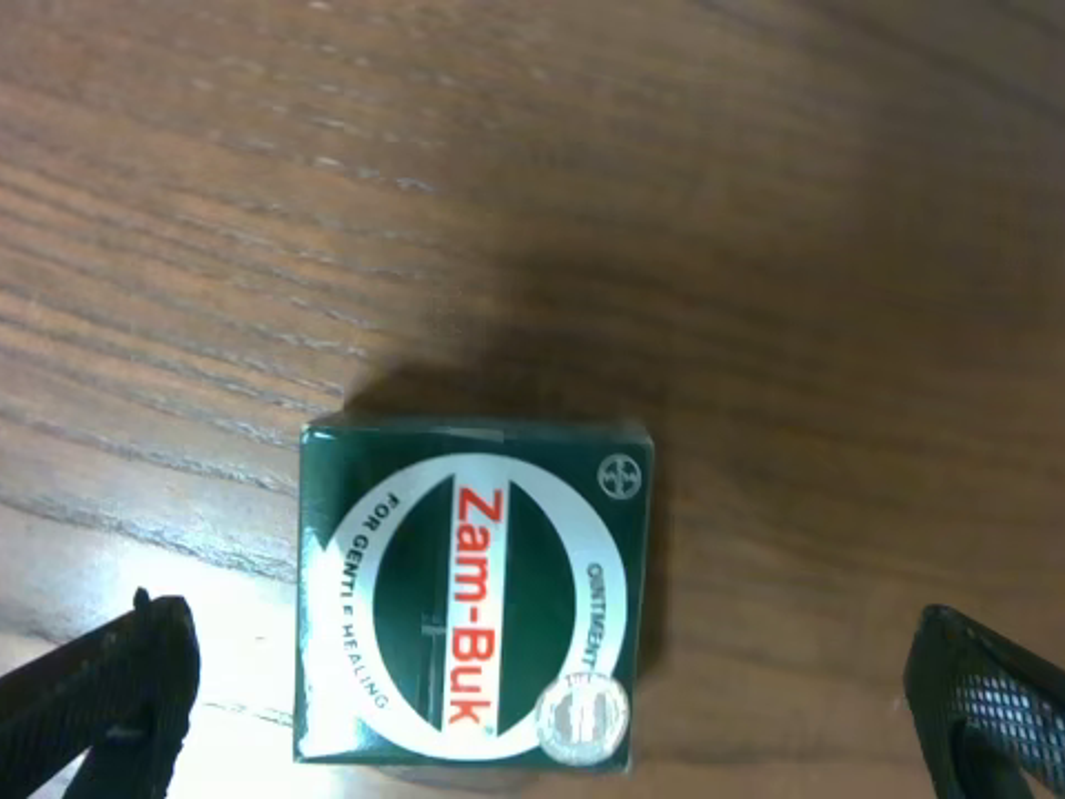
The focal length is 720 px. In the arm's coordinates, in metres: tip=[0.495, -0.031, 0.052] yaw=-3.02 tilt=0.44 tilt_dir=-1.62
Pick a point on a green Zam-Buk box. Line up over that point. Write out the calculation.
Green Zam-Buk box: at (475, 518)
Spot straight below the gripper: (536, 598)
Offset right in the picture: about -0.010 m
Offset up in the picture: about 0.014 m
Picture right, in the arm's axes = (cos(yaw), sin(yaw)) = (cos(-3.02), sin(-3.02)) = (-0.993, -0.121)
Picture up, in the arm's axes = (-sin(yaw), cos(yaw)) = (0.121, -0.993)
Move = offset right * picture right + offset up * picture up = -0.010 * (-0.993, -0.121) + 0.014 * (0.121, -0.993) = (0.012, -0.013) m
Target = tip + move = (0.495, -0.031) + (0.012, -0.013) = (0.507, -0.044) m
Length of the move = sqrt(0.012^2 + (-0.013)^2) = 0.018 m
Lined up before moving (within 0.02 m)? 0.018 < 0.02, so yes
